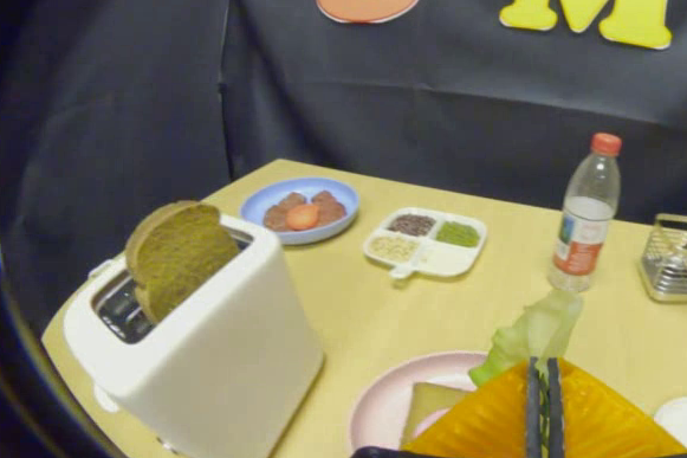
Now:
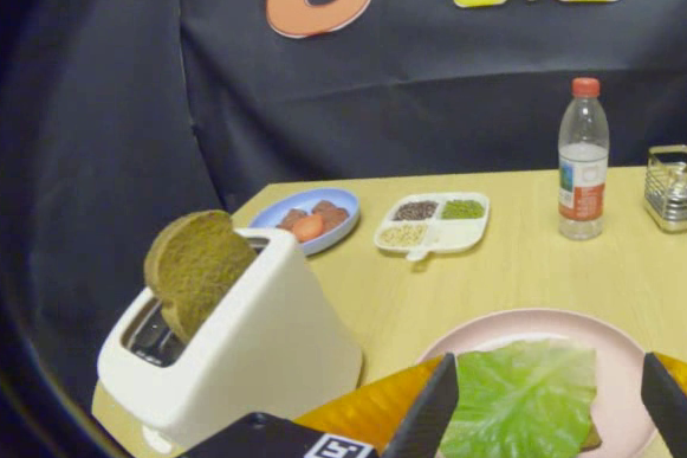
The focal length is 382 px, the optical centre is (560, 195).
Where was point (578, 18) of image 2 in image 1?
[619, 60]
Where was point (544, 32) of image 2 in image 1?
[582, 68]
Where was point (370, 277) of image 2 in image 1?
[350, 282]
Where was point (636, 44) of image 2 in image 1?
[671, 98]
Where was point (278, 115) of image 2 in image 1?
[303, 95]
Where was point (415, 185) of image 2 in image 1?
[419, 197]
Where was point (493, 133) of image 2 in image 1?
[509, 159]
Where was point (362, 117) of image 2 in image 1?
[384, 117]
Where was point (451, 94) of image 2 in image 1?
[477, 112]
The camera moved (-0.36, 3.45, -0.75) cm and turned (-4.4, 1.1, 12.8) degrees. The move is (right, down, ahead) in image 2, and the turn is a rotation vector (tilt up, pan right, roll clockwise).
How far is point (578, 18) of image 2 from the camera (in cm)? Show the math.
Match in image 1: (619, 60)
Lens distortion: too large to triangulate
Depth ≈ 73.3 cm
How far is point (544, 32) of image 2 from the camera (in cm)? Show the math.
Match in image 1: (582, 68)
Lens distortion: too large to triangulate
Depth ≈ 73.9 cm
